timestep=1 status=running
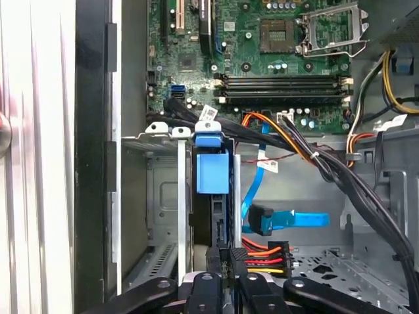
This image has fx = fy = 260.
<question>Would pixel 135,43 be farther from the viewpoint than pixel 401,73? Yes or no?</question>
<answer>no</answer>
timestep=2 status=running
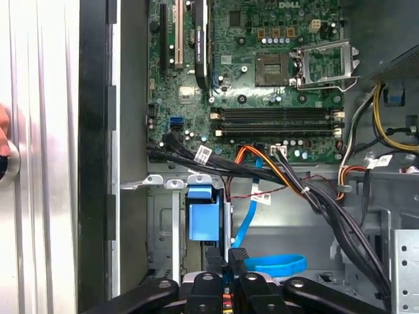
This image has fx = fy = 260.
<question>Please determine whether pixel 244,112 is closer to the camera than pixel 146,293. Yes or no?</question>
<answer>no</answer>
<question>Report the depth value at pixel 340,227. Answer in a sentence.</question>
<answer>The estimated depth of pixel 340,227 from the camera is 0.230 metres.</answer>
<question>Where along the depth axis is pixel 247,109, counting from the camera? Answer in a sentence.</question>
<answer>From the lens, pixel 247,109 is about 0.321 metres away.</answer>
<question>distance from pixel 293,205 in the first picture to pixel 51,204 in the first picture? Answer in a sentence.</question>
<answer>The Euclidean distance from pixel 293,205 in the first picture to pixel 51,204 in the first picture measures 0.310 metres.</answer>
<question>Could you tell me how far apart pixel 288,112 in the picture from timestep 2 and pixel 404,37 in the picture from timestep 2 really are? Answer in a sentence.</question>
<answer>A string stretched from pixel 288,112 in the picture from timestep 2 to pixel 404,37 in the picture from timestep 2 would measure 0.128 metres.</answer>
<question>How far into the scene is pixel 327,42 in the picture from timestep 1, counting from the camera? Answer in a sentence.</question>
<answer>The camera sees pixel 327,42 in the picture from timestep 1 at a depth of 0.312 metres.</answer>
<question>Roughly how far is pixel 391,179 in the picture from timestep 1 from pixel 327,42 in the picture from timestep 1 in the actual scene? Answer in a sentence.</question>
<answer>As the crow flies, pixel 391,179 in the picture from timestep 1 to pixel 327,42 in the picture from timestep 1 is 0.180 metres.</answer>
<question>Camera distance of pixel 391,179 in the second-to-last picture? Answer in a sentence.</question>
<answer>Pixel 391,179 in the second-to-last picture has a depth from the camera of 0.305 metres.</answer>
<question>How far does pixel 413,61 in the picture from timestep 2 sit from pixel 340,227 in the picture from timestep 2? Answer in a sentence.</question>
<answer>The straight-line distance between pixel 340,227 in the picture from timestep 2 and pixel 413,61 in the picture from timestep 2 is 0.171 metres.</answer>
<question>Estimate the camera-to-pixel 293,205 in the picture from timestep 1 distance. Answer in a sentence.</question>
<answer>Along the camera's viewing axis, pixel 293,205 in the picture from timestep 1 is 0.325 metres out.</answer>
